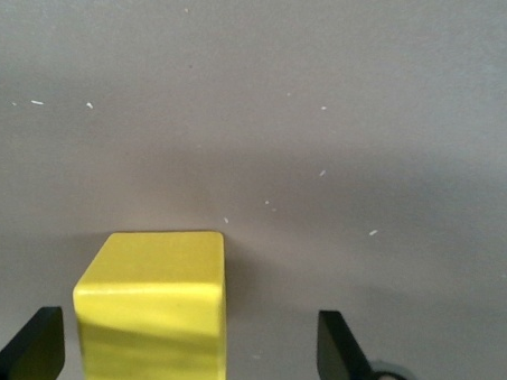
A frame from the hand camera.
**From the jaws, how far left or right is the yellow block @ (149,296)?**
1.4 centimetres left, approximately.

